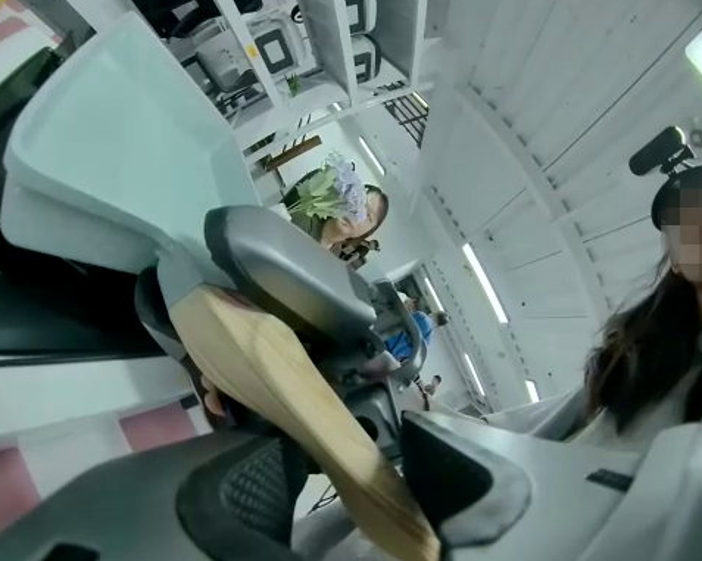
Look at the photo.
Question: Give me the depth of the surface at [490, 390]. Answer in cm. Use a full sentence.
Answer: In this image, the depth of the surface at [490, 390] is roughly 409.3 cm.

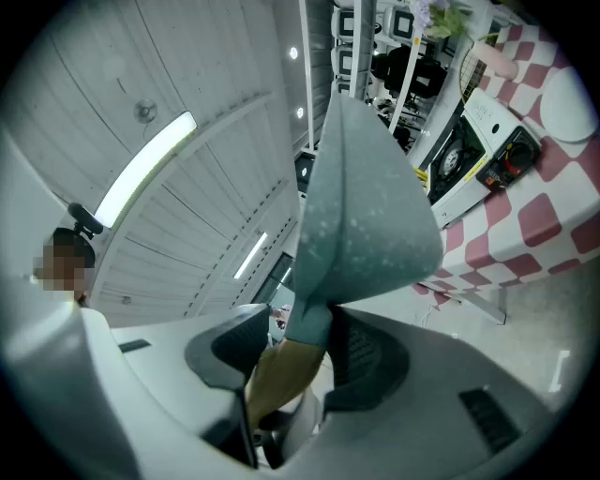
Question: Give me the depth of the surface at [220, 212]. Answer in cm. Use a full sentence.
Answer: In this image, the depth of the surface at [220, 212] is roughly 214.0 cm.

